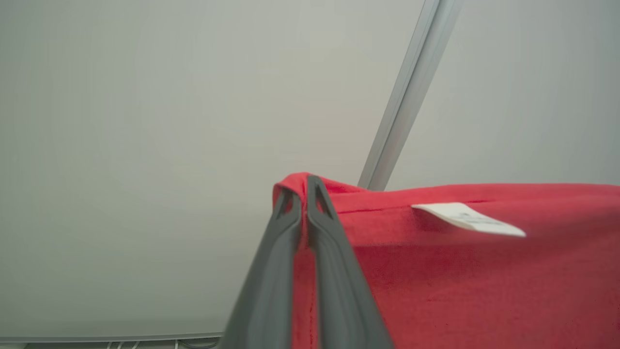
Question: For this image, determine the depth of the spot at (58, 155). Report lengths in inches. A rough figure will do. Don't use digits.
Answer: Fourteen inches

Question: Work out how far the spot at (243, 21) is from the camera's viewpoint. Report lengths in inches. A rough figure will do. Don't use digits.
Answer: Fourteen inches

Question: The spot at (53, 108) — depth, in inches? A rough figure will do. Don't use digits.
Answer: Thirteen inches

